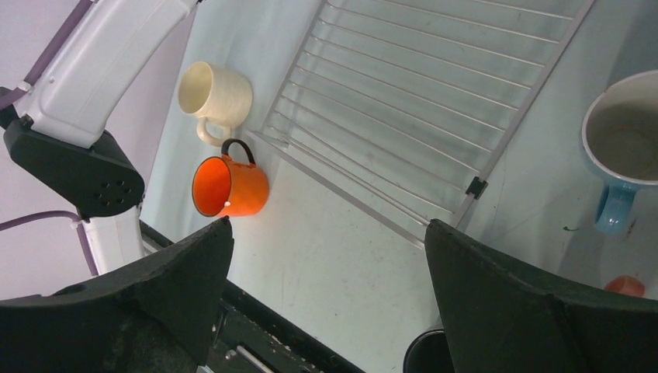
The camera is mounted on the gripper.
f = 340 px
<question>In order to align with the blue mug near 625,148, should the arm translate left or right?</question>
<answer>right</answer>
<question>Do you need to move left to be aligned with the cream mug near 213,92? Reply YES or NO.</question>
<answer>YES</answer>
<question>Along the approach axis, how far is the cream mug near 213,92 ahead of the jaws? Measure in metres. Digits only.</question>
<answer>0.36</answer>
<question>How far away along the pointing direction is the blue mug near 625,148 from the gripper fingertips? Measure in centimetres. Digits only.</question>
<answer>14</answer>
